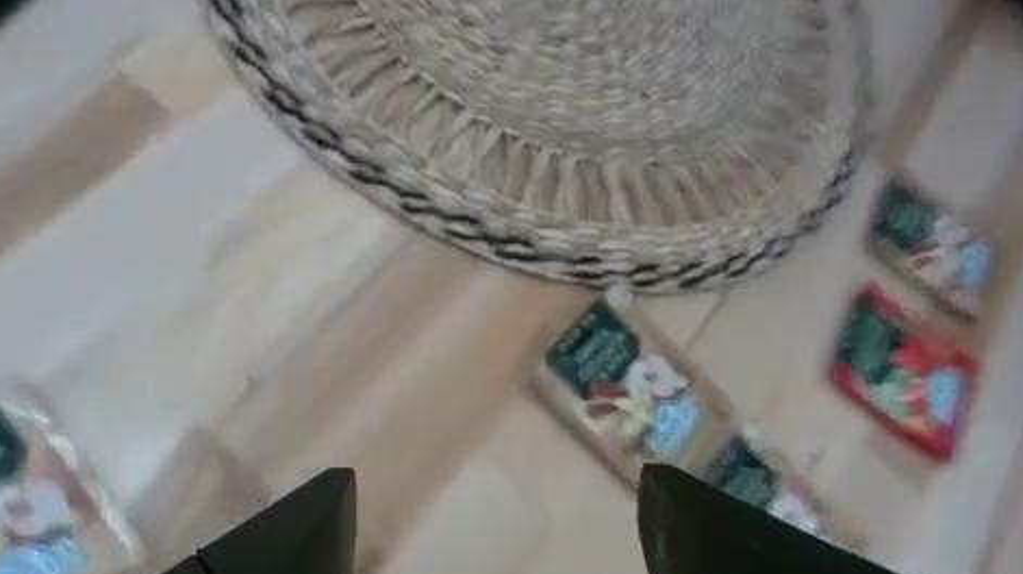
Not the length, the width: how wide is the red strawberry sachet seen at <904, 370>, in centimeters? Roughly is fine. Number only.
7
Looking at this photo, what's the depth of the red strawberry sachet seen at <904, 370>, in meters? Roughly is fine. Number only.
0.34
